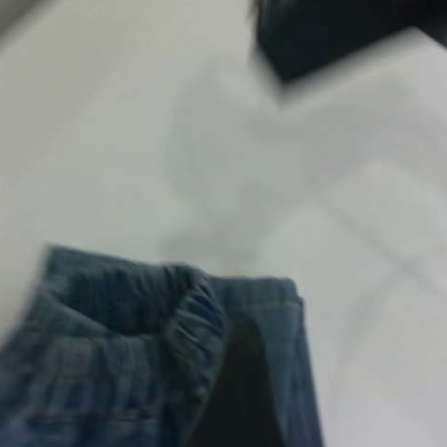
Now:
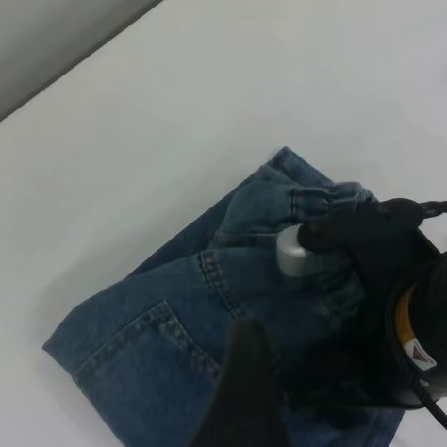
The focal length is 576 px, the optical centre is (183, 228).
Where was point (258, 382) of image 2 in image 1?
on the gripper
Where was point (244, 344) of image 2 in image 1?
on the gripper
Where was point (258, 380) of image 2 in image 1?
on the gripper
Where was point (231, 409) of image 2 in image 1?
on the gripper
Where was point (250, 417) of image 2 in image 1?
on the gripper
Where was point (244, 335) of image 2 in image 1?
on the gripper
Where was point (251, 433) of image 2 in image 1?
on the gripper
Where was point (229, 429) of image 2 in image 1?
on the gripper
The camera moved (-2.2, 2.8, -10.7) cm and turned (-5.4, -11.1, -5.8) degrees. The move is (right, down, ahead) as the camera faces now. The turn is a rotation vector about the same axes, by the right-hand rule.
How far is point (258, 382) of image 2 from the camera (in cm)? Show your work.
In image 1: it moves with the camera, so can't triangulate
Estimated depth ≈ 9.9 cm
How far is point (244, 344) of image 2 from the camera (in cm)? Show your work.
In image 1: it moves with the camera, so can't triangulate
Estimated depth ≈ 11.3 cm
